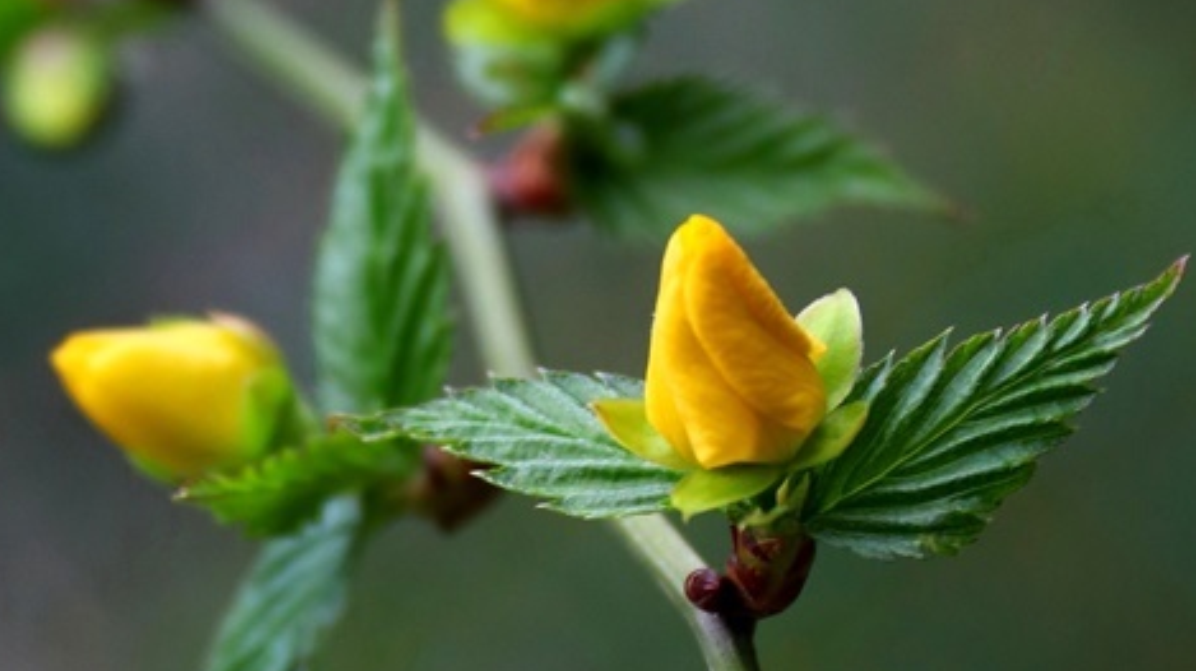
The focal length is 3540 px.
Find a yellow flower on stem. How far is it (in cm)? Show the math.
Location: (725, 358)
Edges: (687, 220), (758, 465)
Apparent span = sqrt((758 - 687)^2 + (465 - 220)^2) = 255 px
True span: about 1.3 cm
Depth = focal length * true span / apparent span = 3540 * 1.3 / 255 = 18.0 cm
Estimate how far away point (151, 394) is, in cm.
20.8
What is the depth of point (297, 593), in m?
0.209
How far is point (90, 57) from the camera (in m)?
0.259
